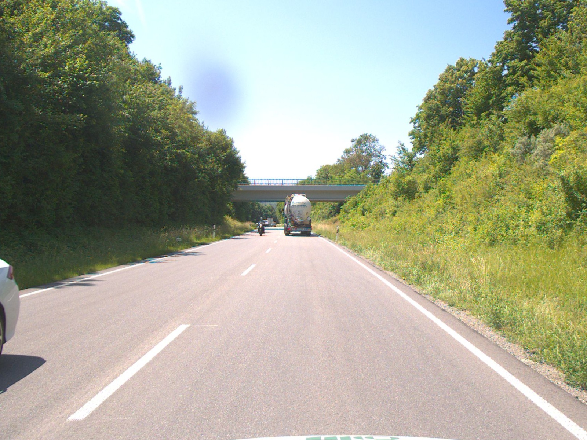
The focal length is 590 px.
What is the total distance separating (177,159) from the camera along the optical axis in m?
49.4

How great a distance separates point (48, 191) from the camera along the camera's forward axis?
24.9 metres

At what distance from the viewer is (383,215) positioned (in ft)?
188

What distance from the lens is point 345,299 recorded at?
1146 cm

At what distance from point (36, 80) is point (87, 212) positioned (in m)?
10.4

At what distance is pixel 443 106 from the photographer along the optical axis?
68.9m

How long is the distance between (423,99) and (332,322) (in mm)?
66503

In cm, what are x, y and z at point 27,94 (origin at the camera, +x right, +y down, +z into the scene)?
(-960, -434, 2187)

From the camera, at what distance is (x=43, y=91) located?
2174cm

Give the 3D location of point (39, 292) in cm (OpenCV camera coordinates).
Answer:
(-281, 77, 673)

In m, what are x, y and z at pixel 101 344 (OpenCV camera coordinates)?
(-2.31, 1.44, 7.28)

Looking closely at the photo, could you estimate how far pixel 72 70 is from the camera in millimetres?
23951

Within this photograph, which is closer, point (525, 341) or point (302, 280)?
point (525, 341)

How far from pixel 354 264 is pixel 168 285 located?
26.7 ft

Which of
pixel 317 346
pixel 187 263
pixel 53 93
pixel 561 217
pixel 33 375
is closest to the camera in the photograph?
pixel 33 375

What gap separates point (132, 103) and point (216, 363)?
99.6 feet

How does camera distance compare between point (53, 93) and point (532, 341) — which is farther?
point (53, 93)

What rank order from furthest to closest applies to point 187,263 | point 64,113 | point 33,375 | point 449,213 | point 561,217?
point 449,213 → point 64,113 → point 187,263 → point 561,217 → point 33,375

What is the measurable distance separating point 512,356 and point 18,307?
5.39 meters

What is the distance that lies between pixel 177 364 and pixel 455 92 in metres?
66.2

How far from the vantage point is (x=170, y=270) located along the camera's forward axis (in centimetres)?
1832

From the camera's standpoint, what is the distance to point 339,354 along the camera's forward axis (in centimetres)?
672

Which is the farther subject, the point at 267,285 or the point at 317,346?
the point at 267,285
